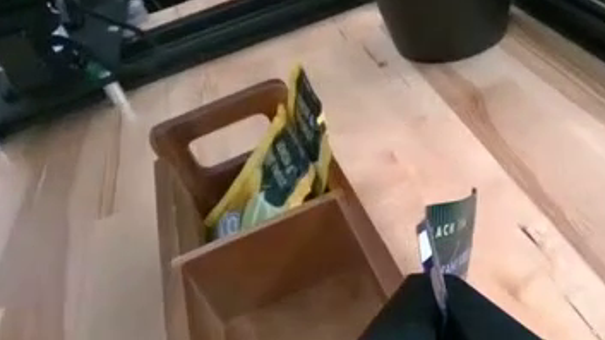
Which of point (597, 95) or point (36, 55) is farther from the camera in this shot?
point (36, 55)

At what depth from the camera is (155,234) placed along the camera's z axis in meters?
0.330

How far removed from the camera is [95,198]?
0.383 m

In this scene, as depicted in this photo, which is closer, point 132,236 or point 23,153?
point 132,236

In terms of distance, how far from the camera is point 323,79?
1.378ft

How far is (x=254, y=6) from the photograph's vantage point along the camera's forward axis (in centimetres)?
54.5

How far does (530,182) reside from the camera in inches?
10.25

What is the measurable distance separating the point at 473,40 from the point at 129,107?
284 mm

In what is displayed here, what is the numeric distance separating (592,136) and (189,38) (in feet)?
1.234

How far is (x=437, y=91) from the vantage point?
355 millimetres

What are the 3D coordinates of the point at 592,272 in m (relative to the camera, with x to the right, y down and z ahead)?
(0.117, 0.041, 0.208)

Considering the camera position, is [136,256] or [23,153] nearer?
[136,256]

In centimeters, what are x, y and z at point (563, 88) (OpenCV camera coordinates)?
(15.4, -4.9, 31.2)

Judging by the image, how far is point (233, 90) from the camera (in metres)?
0.454

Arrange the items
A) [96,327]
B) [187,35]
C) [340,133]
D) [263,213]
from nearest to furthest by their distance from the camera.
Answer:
[263,213], [96,327], [340,133], [187,35]

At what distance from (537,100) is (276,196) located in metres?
0.169

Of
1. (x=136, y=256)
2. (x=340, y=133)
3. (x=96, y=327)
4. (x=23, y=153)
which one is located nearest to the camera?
(x=96, y=327)

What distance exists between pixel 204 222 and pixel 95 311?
2.97 inches

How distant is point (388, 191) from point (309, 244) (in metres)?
0.078

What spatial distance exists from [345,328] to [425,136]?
142mm

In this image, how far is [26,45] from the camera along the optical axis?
472 mm

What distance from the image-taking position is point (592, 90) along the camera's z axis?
0.301 metres

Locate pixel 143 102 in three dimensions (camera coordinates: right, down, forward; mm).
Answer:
(-129, -55, 487)
